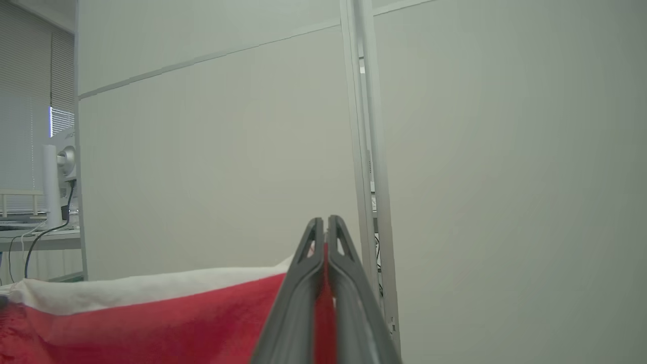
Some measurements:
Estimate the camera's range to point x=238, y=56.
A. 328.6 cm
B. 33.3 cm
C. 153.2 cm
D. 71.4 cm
D

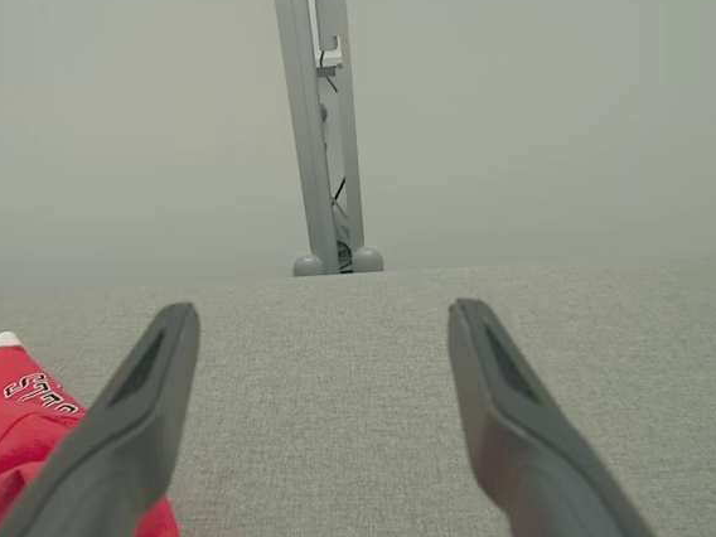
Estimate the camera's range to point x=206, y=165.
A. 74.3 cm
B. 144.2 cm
A

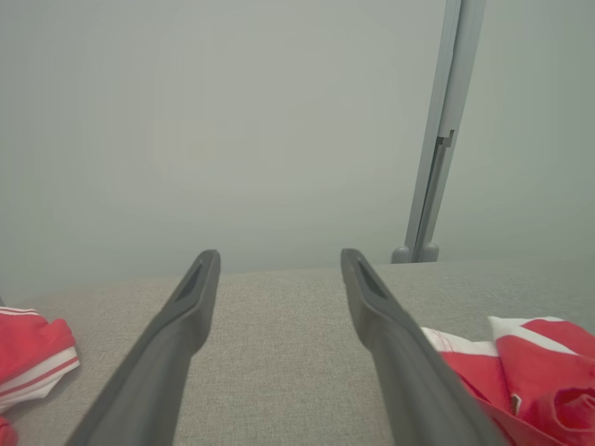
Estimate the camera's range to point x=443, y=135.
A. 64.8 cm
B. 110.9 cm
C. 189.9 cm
A

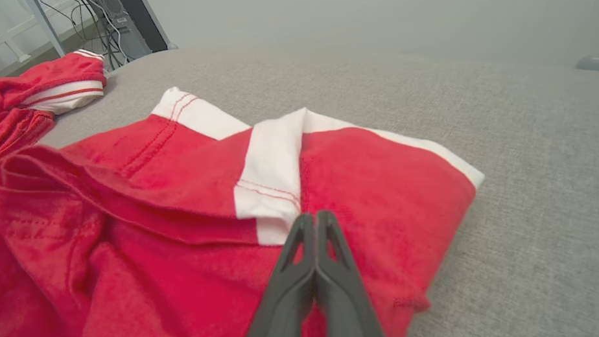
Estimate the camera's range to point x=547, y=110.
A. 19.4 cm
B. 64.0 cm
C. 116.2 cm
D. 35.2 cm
A

